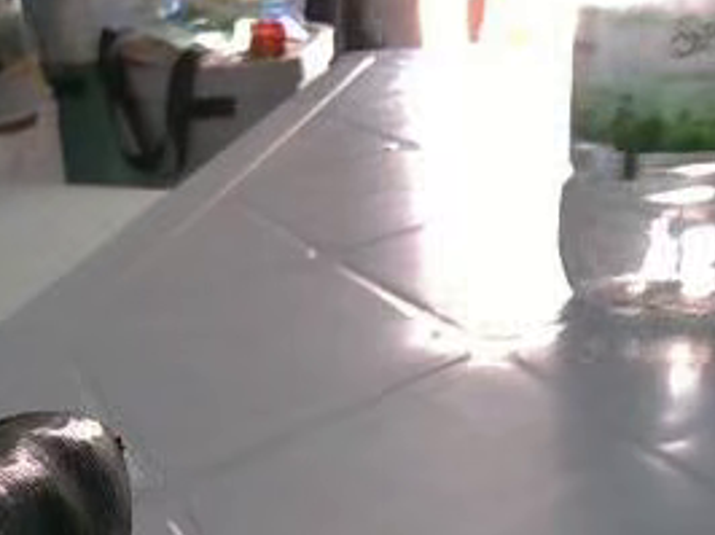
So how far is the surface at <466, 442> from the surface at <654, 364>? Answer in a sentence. A straight line from the surface at <466, 442> to the surface at <654, 364> would be 0.069 metres long.
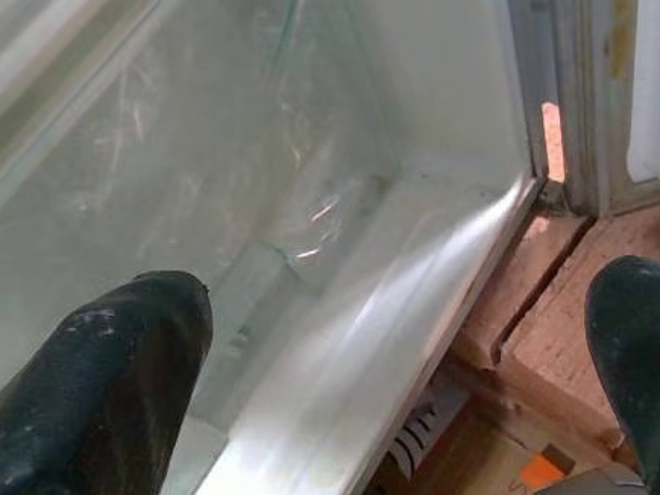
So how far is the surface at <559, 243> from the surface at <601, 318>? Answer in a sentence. A straight line from the surface at <559, 243> to the surface at <601, 318> would be 0.331 metres long.
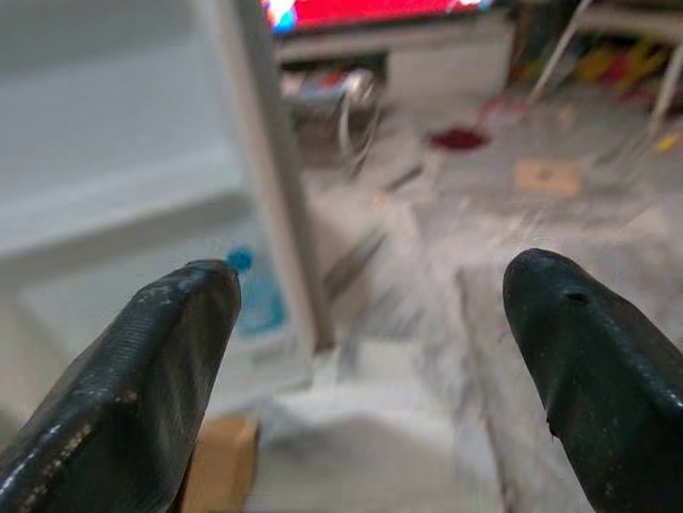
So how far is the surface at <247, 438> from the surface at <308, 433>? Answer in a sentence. A straight line from the surface at <247, 438> to the surface at <308, 433> would be 0.123 metres long.
